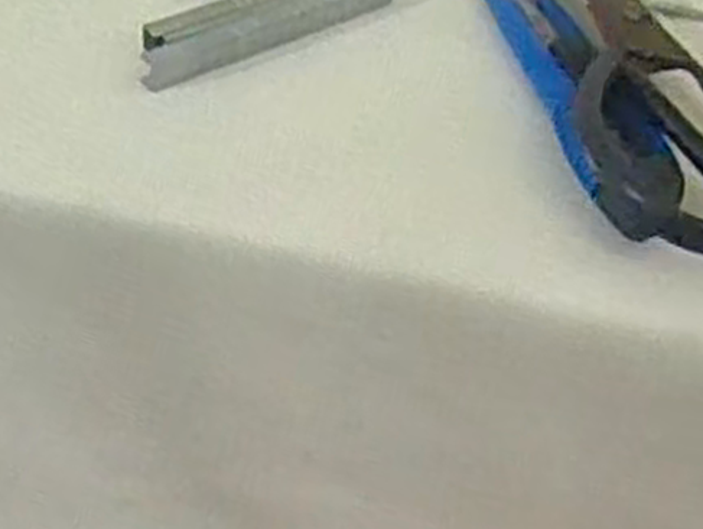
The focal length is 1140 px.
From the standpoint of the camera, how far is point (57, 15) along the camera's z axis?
0.44 meters

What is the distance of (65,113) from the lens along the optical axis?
16.62 inches

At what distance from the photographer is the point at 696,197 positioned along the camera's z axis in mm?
374

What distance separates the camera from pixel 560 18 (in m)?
0.44

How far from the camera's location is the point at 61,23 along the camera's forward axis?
0.44 metres

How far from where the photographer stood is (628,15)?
0.43 m

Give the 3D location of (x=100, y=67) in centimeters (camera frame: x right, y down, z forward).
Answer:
(-9.6, -7.5, 43.5)

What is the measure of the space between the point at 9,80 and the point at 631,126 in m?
0.23

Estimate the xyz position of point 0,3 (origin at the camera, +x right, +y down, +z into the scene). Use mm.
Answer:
(-137, -102, 441)

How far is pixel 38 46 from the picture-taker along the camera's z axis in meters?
0.43

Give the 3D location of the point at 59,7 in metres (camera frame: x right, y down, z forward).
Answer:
(-0.115, -0.101, 0.446)

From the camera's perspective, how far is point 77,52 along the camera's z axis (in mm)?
436

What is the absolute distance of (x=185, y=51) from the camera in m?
0.41
